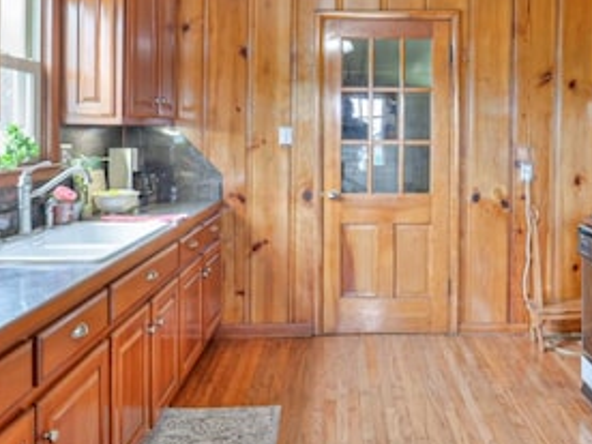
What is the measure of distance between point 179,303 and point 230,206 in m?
1.10

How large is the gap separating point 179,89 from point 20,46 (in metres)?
1.11

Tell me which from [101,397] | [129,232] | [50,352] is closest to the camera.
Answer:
[50,352]

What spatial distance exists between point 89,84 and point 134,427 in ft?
5.31

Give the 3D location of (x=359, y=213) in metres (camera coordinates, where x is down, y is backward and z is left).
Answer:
(-0.07, -3.88, -0.42)

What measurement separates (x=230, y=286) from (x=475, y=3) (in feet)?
7.83

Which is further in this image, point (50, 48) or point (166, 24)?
point (166, 24)

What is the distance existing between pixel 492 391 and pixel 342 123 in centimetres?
178

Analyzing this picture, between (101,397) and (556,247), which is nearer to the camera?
(101,397)

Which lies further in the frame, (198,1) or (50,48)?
(198,1)

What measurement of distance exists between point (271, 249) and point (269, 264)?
0.10 metres

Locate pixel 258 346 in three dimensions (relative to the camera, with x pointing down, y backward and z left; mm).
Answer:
(735, -3871, 212)

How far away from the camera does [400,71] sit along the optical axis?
148 inches

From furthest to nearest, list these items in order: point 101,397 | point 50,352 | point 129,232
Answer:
1. point 129,232
2. point 101,397
3. point 50,352

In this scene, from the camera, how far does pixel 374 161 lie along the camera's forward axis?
3844mm

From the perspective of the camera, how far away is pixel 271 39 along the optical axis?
3775 mm

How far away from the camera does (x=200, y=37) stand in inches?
150

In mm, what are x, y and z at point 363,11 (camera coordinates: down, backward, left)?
(-1341, -3677, -435)

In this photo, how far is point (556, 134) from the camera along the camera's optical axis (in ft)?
12.2

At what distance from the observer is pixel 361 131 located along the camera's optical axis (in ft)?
12.6

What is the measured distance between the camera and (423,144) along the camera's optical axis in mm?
3807

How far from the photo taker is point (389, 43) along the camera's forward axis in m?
3.73

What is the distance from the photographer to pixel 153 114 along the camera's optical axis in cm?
339
